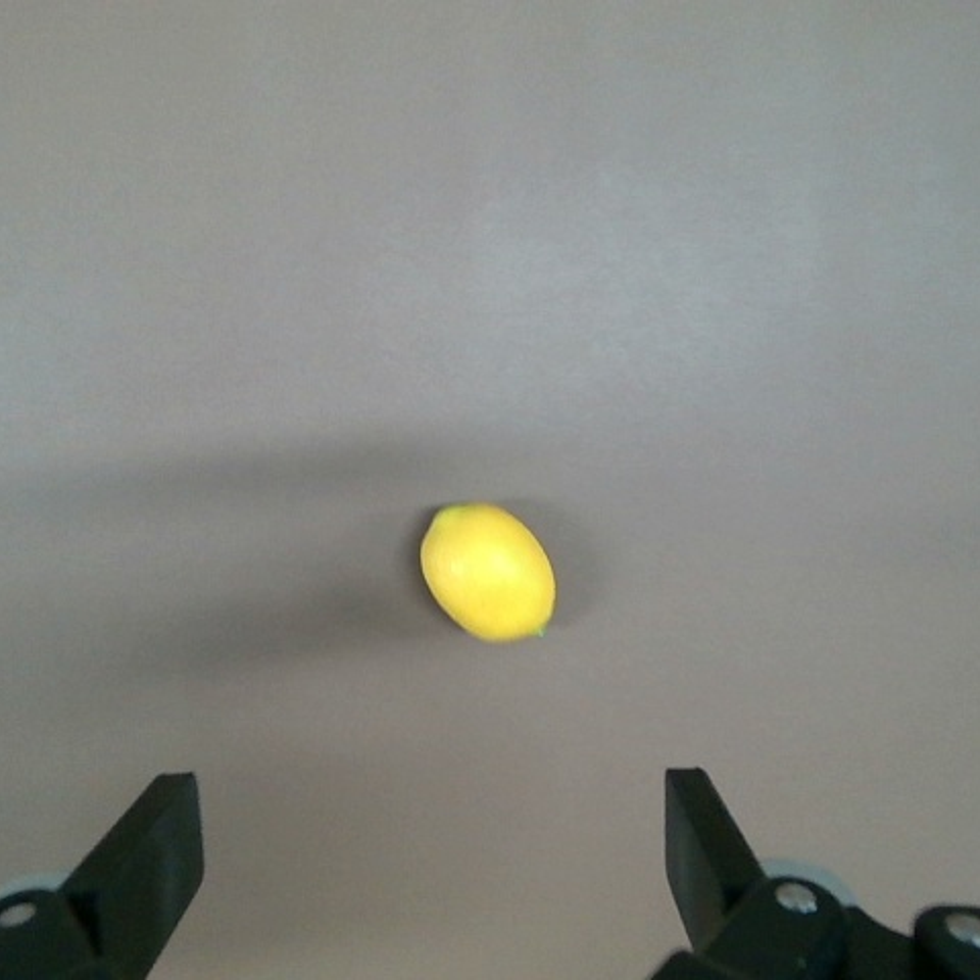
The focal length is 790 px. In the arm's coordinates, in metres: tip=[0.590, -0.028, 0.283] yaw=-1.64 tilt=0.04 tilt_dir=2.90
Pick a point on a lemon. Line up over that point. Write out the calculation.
Lemon: pixel (488, 574)
Going straight down, the gripper lands at: (464, 534)
Offset right in the image ~ 0.011 m
Offset up in the image ~ -0.019 m
Image right, in the arm's axes = (cos(yaw), sin(yaw)) = (cos(-1.64), sin(-1.64)) = (-0.069, -0.998)
Image up, in the arm's axes = (-sin(yaw), cos(yaw)) = (0.998, -0.069)
Move = offset right * image right + offset up * image up = 0.011 * (-0.069, -0.998) + (-0.019) * (0.998, -0.069) = (-0.020, -0.010) m
Target = tip + move = (0.590, -0.028) + (-0.020, -0.010) = (0.570, -0.038) m
Length of the move = sqrt((-0.020)**2 + (-0.010)**2) = 0.022 m
Lined up already (within 0.02 m)? 0.022 >= 0.02, so no
